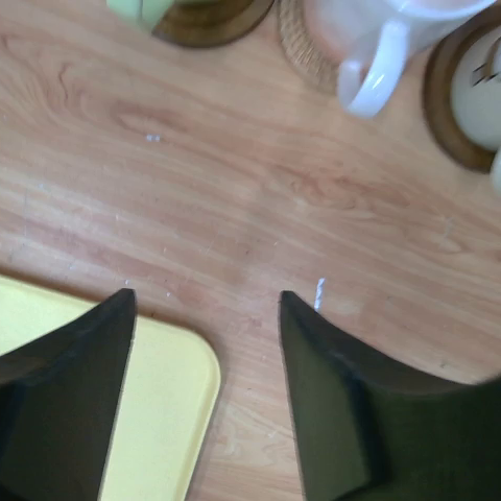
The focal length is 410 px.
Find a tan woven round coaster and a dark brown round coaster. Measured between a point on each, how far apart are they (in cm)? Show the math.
Tan woven round coaster: pixel (304, 54), depth ≈ 26.2 cm
Dark brown round coaster: pixel (201, 25), depth ≈ 25.3 cm
Gap in the image plane ≈ 6.7 cm
Depth gap = 26.2 - 25.3 = 0.9 cm
Straight-line distance = sqrt(gap in the image plane^2 + depth gap^2) = sqrt(6.7^2 + 0.9^2) = 6.8 cm
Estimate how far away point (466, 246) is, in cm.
28.6
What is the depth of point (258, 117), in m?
0.270
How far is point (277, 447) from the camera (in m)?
0.294
